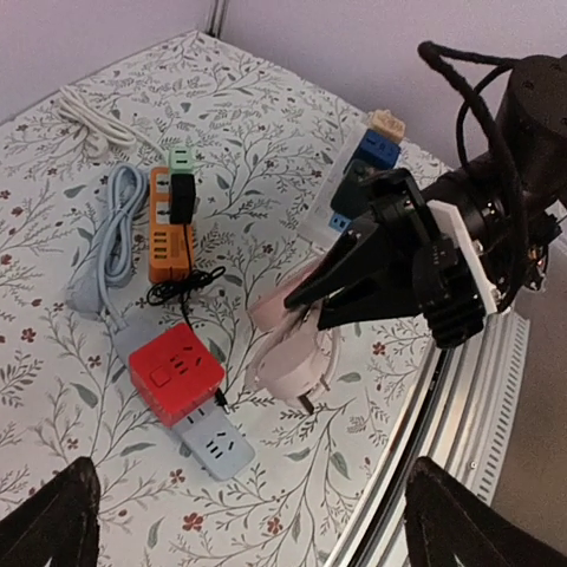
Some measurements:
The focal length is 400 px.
(1) From the camera's view, which side of the gripper, right or left, is opposite the side the red cube plug @ column 177, row 375 is on?
Solution: Right
(2) Hooking the red cube plug @ column 177, row 375 and towing it leftward across the picture would take it which way, away from the centre or toward the centre?
Solution: Away from the centre
